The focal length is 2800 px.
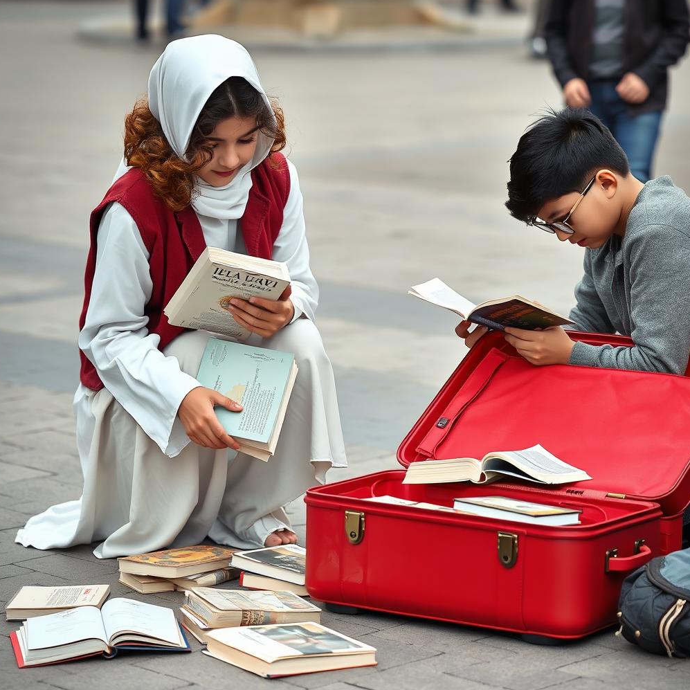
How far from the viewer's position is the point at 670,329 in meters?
6.98

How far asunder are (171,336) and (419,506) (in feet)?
4.09

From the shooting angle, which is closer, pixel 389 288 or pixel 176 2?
pixel 389 288

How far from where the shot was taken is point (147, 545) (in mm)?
7582

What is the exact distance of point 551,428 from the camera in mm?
7129

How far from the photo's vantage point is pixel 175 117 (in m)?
7.32

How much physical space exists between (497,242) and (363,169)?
5.15m

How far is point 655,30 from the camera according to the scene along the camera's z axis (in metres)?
13.3

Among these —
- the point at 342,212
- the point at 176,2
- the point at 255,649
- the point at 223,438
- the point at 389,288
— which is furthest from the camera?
the point at 176,2

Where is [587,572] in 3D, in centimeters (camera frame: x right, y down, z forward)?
(54, 50, 619)

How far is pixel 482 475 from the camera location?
6965mm

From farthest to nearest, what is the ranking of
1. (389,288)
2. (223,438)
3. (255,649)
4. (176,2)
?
(176,2), (389,288), (223,438), (255,649)

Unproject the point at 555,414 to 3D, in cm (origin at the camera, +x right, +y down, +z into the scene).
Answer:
(54, 18, 716)

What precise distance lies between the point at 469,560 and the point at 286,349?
1383 mm

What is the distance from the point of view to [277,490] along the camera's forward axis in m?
7.79

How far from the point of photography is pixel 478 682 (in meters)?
5.90

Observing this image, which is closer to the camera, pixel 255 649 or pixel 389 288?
pixel 255 649

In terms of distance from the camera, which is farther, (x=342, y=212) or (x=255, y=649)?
(x=342, y=212)

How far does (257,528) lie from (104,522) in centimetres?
44

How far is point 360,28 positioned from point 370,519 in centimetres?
3892

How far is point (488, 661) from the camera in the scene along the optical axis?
20.2 feet

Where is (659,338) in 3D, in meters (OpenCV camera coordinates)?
(0.79, -0.02, 7.00)

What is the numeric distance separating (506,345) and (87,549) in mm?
1311
